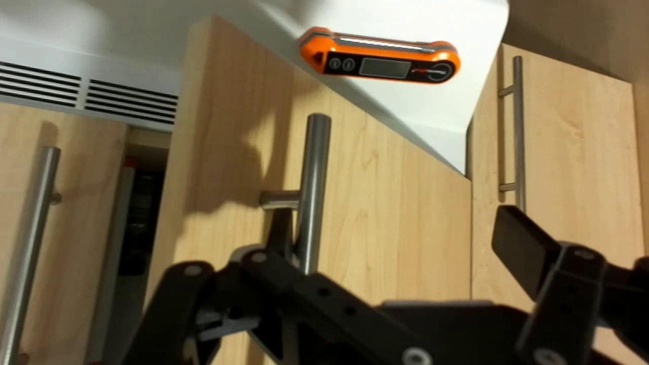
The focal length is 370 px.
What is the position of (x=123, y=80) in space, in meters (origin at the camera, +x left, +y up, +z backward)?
(0.196, 0.099, -0.358)

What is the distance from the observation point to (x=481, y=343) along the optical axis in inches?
3.27

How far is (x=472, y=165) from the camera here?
0.47 metres

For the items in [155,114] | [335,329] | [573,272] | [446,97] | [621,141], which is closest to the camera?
[335,329]

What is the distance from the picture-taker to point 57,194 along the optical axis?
12.53 inches

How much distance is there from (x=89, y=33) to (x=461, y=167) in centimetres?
42.4

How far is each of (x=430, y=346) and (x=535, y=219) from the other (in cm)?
48.3

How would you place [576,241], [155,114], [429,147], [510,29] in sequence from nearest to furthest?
[155,114], [429,147], [576,241], [510,29]

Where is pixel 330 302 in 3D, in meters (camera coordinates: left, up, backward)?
(-0.001, -0.028, -0.087)

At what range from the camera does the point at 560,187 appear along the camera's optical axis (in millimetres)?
508

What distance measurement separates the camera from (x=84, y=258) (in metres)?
0.32

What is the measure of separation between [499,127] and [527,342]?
467 mm

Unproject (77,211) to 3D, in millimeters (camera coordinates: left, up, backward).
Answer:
(216, -24, -323)

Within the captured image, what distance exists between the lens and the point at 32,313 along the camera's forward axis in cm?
30.0

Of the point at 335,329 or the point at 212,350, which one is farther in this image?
the point at 212,350

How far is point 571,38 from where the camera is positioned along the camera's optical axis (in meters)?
0.71

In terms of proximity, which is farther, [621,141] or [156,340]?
[621,141]

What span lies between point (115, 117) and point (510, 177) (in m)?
0.46

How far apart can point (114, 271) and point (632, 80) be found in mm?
786

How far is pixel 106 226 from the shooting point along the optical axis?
329 mm

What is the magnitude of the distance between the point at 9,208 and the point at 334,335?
13.68 inches

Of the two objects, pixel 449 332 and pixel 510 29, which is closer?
pixel 449 332

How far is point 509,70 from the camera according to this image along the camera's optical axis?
504mm
